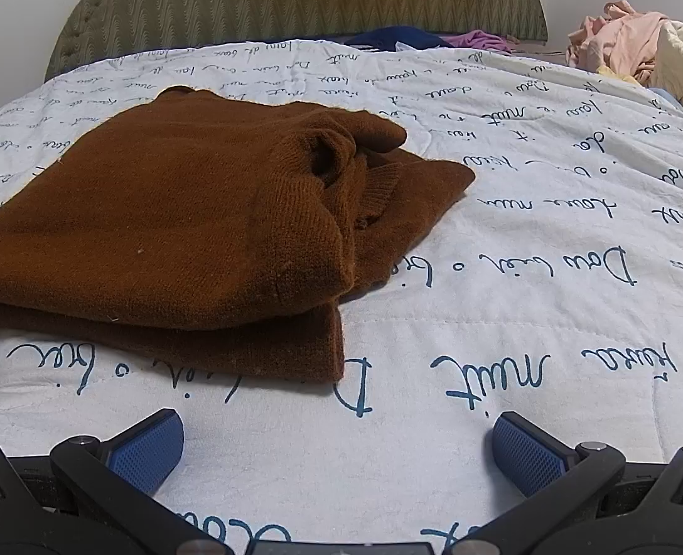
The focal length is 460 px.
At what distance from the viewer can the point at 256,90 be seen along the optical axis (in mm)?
486

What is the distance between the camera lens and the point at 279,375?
0.146m

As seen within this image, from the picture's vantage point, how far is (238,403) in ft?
0.474

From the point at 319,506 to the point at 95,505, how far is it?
6.8 cm

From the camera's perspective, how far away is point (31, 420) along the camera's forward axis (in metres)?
0.134

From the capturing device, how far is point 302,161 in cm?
18.0

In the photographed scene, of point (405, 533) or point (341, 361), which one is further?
point (341, 361)

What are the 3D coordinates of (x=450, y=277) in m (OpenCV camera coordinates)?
(0.046, 0.000, 0.195)

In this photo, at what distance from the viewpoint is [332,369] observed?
0.142 m

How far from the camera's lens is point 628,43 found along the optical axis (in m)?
0.786

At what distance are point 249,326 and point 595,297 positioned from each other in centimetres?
14.4

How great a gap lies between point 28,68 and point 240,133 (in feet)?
3.727

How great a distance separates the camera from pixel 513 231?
0.226m

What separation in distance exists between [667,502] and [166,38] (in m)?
1.356

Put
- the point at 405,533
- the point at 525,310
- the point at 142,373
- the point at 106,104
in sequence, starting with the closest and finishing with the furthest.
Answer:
the point at 405,533, the point at 142,373, the point at 525,310, the point at 106,104

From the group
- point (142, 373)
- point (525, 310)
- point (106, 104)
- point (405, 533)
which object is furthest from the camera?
point (106, 104)

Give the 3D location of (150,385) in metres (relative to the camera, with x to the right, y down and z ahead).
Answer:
(-0.067, 0.037, 0.152)

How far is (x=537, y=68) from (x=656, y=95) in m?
0.174

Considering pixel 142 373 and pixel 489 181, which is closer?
pixel 142 373

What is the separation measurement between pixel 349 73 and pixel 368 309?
44.3 centimetres

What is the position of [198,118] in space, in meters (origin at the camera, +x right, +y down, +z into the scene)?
(-0.098, -0.111, 0.299)

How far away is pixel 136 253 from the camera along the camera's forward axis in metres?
0.166

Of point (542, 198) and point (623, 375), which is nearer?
point (623, 375)
